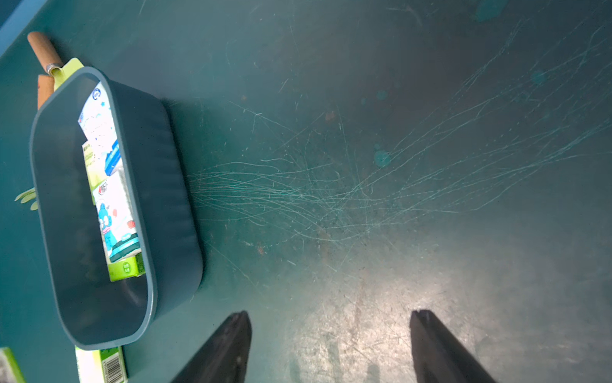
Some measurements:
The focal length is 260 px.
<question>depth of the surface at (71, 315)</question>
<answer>30.2 centimetres or so.</answer>
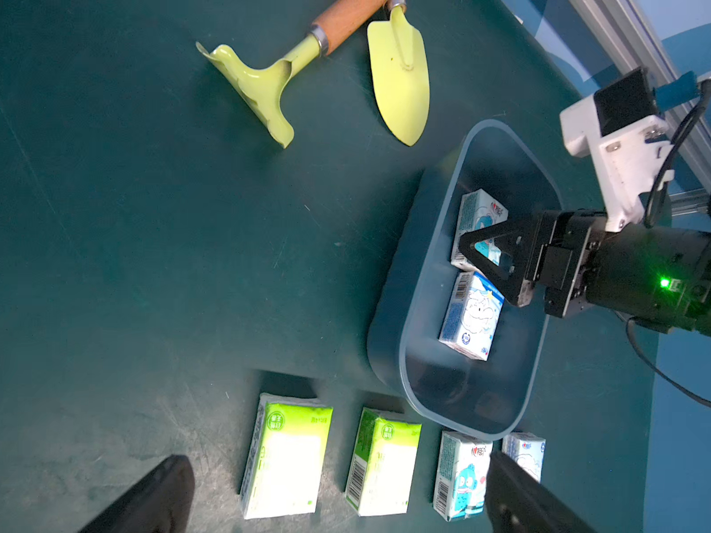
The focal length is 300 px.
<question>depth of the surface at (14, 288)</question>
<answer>15.1 centimetres or so.</answer>
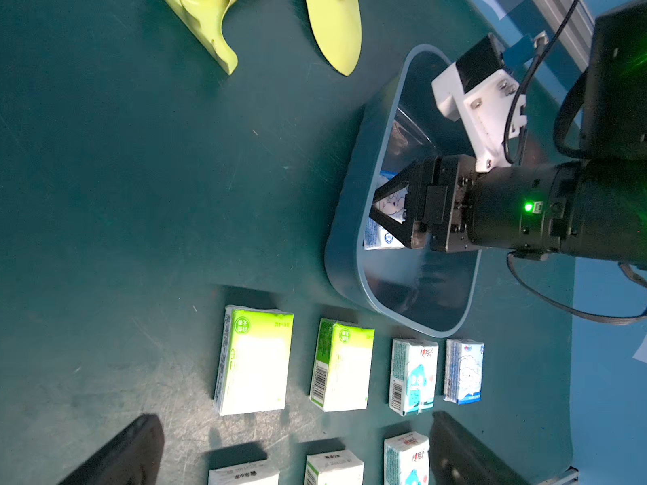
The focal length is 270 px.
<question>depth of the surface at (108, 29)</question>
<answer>17.4 centimetres or so.</answer>
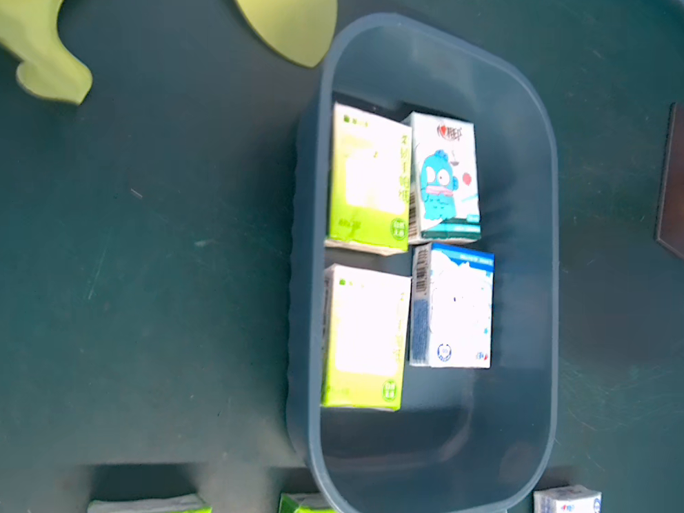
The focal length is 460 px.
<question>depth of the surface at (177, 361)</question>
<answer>23.4 centimetres or so.</answer>
